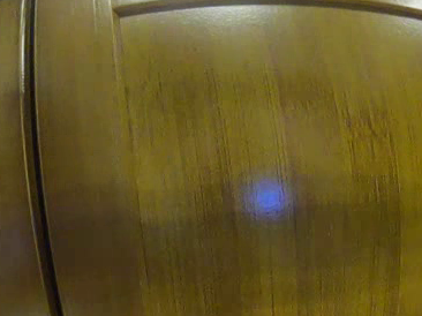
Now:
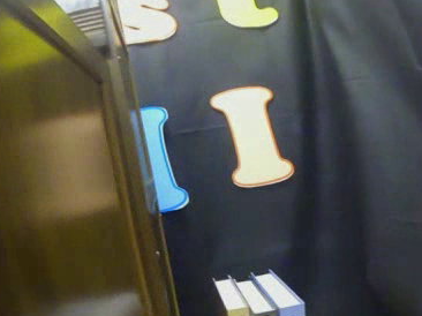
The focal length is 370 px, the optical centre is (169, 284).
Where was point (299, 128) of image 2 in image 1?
hidden
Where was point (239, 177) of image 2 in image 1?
hidden
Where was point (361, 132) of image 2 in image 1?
out of view
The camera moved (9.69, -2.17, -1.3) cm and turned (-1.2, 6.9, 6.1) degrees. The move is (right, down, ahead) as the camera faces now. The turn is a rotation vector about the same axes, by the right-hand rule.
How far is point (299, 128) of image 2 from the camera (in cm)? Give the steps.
Match in image 1: hidden, so can't triangulate
Depth by eye ~ 75.0 cm
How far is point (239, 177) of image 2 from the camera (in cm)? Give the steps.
Match in image 1: hidden, so can't triangulate
Depth by eye ~ 78.1 cm
